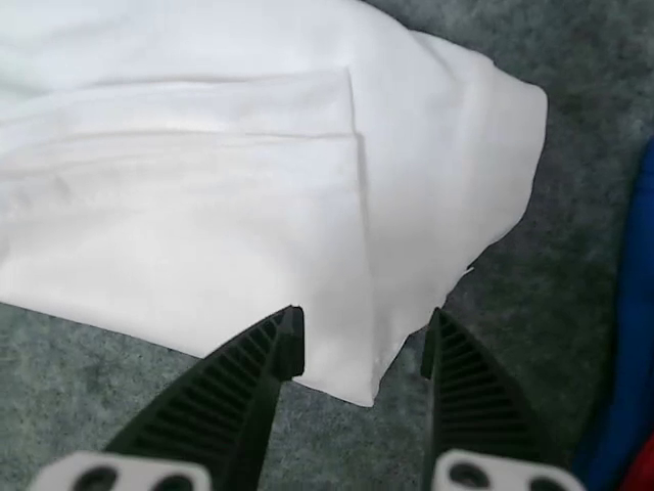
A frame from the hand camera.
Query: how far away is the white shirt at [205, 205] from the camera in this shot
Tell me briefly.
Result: Approximately 6.2 inches.
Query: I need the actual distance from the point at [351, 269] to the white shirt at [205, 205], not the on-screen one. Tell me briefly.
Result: About 2.2 inches, straight-line.
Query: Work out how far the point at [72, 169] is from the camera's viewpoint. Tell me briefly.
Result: It's roughly 6.0 inches from the lens.
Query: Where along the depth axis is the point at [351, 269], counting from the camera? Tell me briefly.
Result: Roughly 6.6 inches from the viewpoint.
